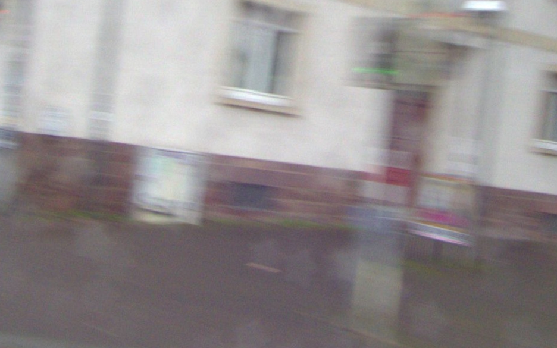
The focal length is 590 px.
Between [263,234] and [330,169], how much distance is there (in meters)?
2.07

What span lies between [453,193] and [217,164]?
11.9ft

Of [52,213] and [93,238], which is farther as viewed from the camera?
[52,213]

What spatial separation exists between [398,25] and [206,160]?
187 inches

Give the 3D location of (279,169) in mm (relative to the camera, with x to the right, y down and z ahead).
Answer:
(18, -66, 9764)

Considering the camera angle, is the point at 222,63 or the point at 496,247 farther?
the point at 496,247

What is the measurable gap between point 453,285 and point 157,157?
4.37m

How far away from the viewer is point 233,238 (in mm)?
8230

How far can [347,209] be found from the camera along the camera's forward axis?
10.4m

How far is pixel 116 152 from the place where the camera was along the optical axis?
8520mm

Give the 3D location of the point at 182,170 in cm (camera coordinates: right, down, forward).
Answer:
(-139, -5, 865)

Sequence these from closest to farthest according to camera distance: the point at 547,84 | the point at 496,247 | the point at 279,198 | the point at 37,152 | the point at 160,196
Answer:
the point at 37,152 < the point at 160,196 < the point at 279,198 < the point at 496,247 < the point at 547,84

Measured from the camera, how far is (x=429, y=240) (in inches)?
397

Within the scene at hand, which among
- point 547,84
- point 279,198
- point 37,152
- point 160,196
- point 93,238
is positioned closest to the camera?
point 93,238

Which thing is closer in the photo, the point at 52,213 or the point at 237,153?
the point at 52,213

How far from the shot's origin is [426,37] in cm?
492

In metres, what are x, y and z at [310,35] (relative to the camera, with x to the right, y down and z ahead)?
(0.54, -2.24, 9.81)

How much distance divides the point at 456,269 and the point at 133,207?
185 inches

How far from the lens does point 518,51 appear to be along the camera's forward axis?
11544 millimetres

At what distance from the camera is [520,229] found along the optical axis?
11841 millimetres

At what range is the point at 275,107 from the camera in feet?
31.5

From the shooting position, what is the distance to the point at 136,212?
342 inches

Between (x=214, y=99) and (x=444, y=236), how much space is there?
3.99m
